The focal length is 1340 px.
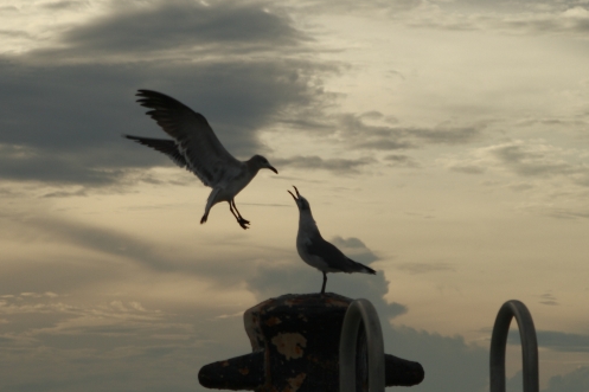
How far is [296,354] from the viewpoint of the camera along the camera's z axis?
780cm

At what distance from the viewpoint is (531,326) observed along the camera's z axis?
561cm

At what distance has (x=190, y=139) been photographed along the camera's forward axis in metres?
12.5

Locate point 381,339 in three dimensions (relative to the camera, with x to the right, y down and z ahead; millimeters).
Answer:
(353, 585, 5454)

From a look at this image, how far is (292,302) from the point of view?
7868 millimetres

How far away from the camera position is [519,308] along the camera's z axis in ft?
18.7

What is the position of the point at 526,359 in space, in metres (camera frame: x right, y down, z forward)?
(0.97, 0.69, 5.59)

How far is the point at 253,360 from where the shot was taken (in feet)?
25.9

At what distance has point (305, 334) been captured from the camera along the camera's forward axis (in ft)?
25.5

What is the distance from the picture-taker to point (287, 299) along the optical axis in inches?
313

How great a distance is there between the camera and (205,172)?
41.0ft
